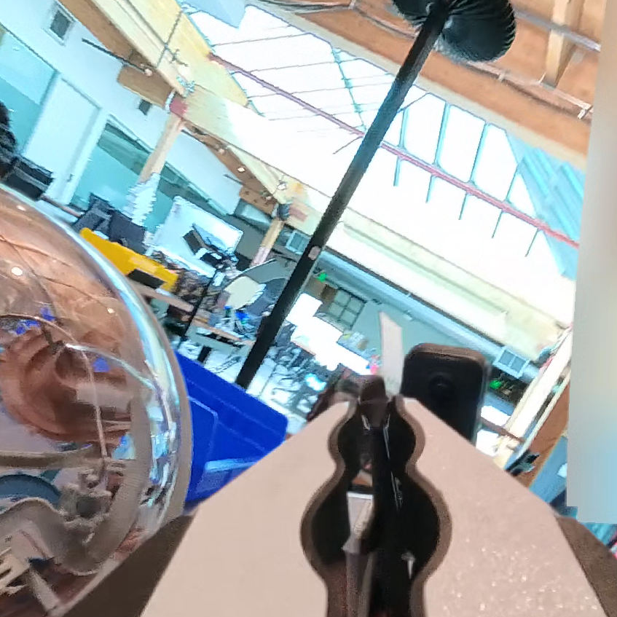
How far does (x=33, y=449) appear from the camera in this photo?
8.18 inches

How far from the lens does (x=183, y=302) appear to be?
3.252 m

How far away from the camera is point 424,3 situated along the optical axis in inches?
71.00

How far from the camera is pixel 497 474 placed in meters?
0.096

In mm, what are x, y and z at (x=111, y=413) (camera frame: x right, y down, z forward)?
(-72, 43, 228)

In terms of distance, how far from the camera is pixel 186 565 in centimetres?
8.0

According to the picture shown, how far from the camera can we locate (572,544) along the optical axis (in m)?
0.077

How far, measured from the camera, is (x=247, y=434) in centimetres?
73.4

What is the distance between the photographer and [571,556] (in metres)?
0.075

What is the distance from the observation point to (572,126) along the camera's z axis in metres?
4.314
